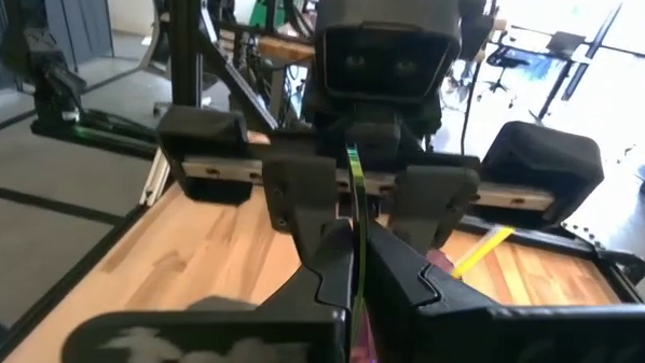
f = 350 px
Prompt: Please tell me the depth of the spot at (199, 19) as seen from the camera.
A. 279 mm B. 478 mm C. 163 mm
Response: B.

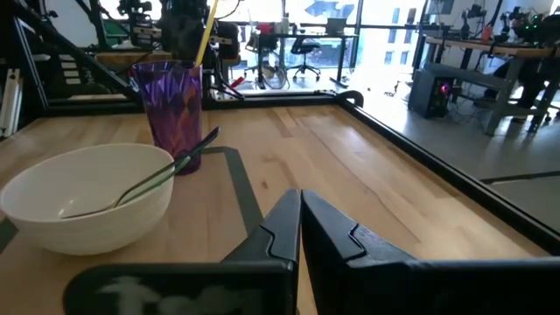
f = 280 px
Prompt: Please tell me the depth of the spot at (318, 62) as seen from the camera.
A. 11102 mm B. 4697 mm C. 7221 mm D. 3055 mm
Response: B.

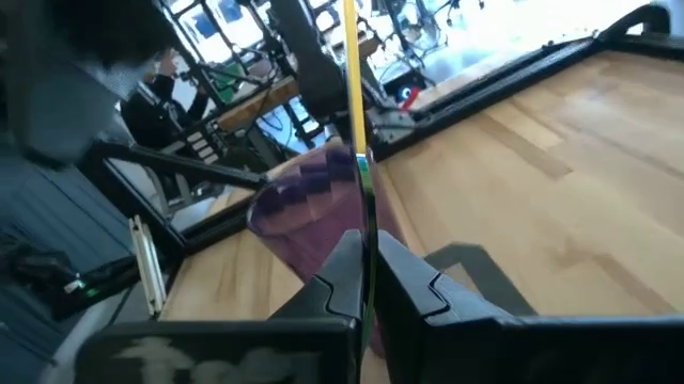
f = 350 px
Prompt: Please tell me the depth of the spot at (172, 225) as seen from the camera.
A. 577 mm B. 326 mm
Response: A.

